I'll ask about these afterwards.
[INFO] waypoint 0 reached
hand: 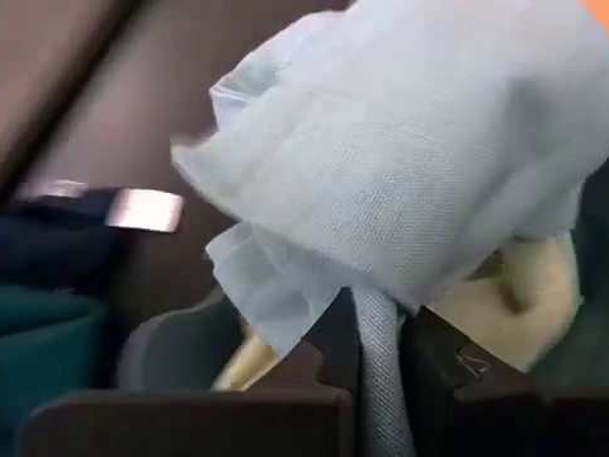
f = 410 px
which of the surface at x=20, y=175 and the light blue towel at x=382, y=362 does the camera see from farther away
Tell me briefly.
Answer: I think the surface at x=20, y=175.
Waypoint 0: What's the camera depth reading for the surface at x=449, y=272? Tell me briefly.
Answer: About 10.2 centimetres.
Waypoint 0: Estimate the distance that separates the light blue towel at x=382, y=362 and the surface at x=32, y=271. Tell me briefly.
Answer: That's roughly 35.3 centimetres.
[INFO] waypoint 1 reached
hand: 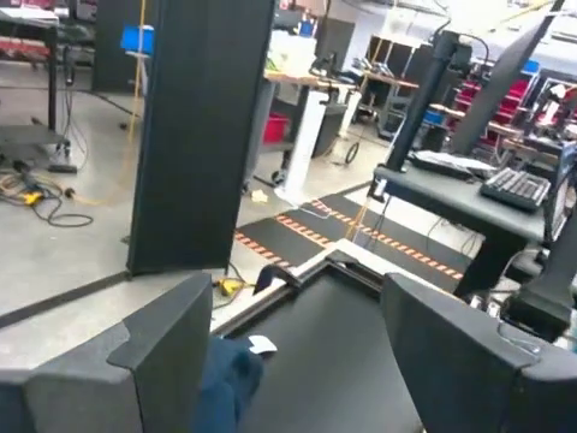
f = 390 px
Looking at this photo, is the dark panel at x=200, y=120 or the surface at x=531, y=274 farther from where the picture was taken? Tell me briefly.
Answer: Looks like the dark panel at x=200, y=120.
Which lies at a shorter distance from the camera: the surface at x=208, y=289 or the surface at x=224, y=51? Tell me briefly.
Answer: Should be the surface at x=208, y=289.
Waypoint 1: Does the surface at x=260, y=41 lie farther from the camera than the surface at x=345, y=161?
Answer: no
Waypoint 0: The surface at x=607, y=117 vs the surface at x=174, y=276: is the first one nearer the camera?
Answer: yes
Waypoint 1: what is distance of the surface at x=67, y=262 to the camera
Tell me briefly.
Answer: 195.8 centimetres, roughly.
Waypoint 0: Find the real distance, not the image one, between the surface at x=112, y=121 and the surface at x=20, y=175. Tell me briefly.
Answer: I'd say 10.6 centimetres.
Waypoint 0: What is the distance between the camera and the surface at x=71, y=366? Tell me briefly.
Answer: Roughly 32.7 centimetres.
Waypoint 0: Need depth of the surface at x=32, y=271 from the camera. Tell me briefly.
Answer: Roughly 34.2 centimetres.
